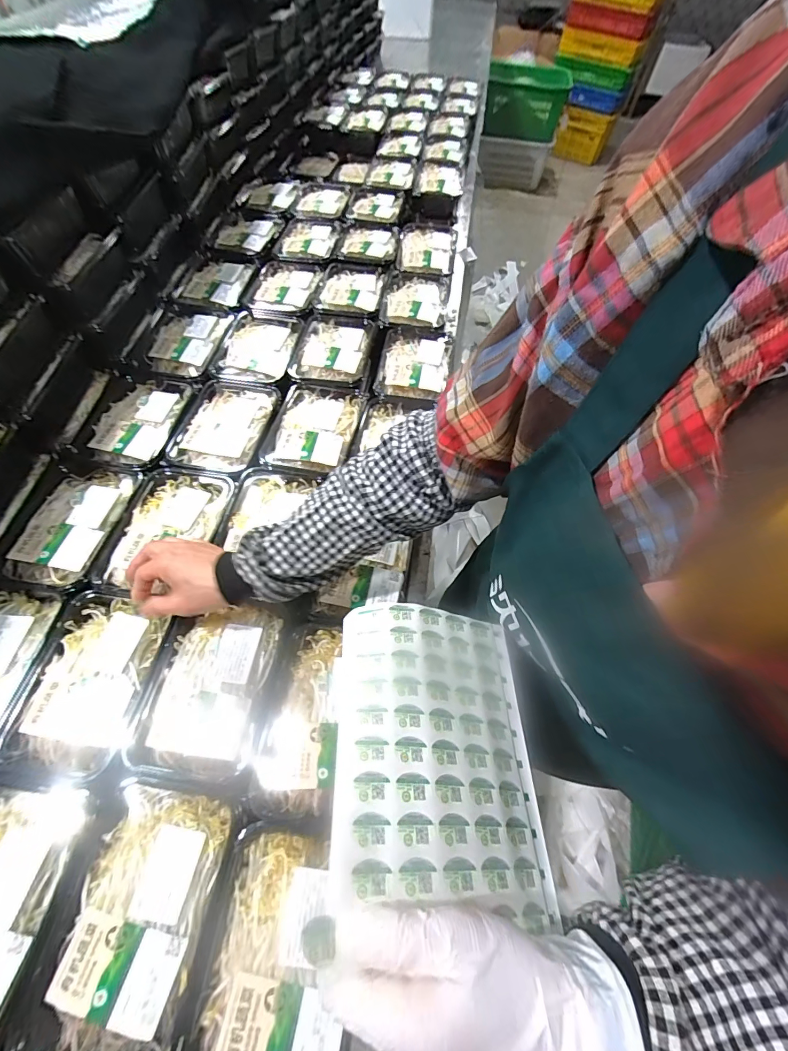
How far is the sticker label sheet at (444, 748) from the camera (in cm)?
28.5
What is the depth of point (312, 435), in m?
0.576
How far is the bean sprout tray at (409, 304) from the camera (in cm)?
76.4
